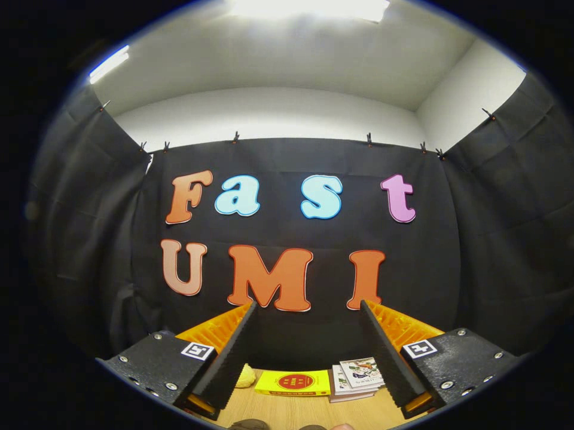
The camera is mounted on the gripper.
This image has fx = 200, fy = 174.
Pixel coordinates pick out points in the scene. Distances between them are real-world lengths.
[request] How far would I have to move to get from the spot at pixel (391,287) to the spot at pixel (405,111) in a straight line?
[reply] A straight line from the spot at pixel (391,287) to the spot at pixel (405,111) would be 246 centimeters long.
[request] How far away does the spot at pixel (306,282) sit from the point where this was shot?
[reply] The depth of the spot at pixel (306,282) is 76 centimeters.
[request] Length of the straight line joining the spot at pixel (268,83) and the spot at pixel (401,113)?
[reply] Measured point to point, the spot at pixel (268,83) and the spot at pixel (401,113) are 169 centimeters apart.
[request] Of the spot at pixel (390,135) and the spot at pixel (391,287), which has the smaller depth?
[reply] In the depth comparison of the spot at pixel (390,135) and the spot at pixel (391,287), the closer one is the spot at pixel (391,287).
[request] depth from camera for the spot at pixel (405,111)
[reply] The image puts the spot at pixel (405,111) at a depth of 184 centimeters.
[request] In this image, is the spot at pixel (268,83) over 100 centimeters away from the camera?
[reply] yes
